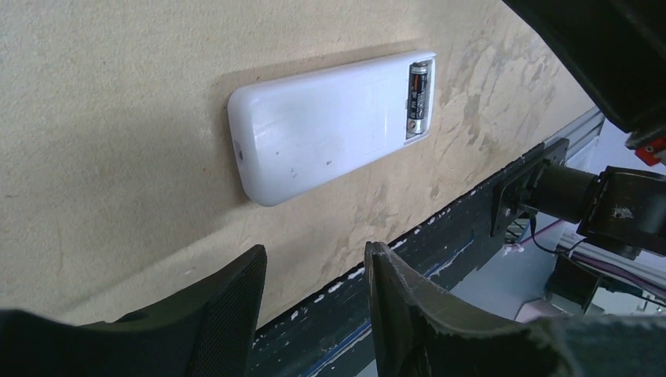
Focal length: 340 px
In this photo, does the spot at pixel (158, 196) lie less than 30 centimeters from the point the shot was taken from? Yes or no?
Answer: yes
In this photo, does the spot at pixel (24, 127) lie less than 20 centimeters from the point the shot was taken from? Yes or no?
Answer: yes
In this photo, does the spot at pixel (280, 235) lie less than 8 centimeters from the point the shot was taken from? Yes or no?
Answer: no
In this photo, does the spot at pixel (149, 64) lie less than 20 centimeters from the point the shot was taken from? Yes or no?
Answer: yes
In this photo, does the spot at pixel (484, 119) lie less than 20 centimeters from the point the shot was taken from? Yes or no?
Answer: no
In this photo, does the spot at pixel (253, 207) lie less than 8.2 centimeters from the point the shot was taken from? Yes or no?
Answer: no
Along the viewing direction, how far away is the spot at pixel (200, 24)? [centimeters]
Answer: about 12.4 centimeters
